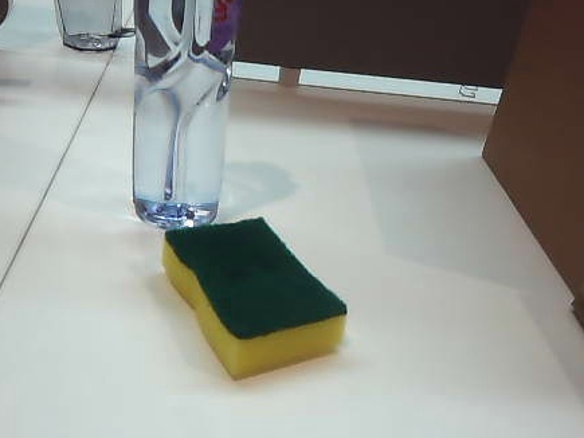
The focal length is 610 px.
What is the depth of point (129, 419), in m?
0.290
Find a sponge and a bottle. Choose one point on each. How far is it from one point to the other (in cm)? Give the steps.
Sponge: at (267, 315), depth ≈ 32.1 cm
Bottle: at (187, 15), depth ≈ 34.5 cm
Gap in the image plane ≈ 17.4 cm
Depth gap = 34.5 - 32.1 = 2.4 cm
Total distance = sqrt(gap in the image plane^2 + depth gap^2) = sqrt(17.4^2 + 2.4^2) = 17.6 cm
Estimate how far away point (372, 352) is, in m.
0.348
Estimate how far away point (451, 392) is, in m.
0.328
